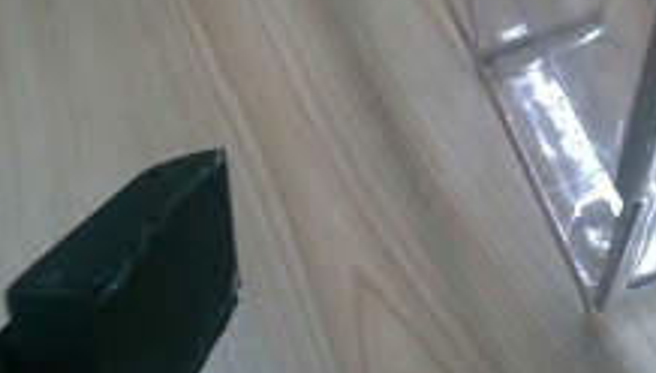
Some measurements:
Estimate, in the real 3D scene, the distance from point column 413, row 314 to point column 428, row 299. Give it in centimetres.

I get 0.5 centimetres.

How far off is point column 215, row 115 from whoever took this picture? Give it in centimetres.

It's 21.4 centimetres away.

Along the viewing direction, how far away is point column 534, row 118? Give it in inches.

I'd say 7.1 inches.

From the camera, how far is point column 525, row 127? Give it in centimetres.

It's 18.0 centimetres away.

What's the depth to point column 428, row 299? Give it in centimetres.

Its depth is about 17.0 centimetres.

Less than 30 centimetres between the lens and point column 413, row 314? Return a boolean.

True

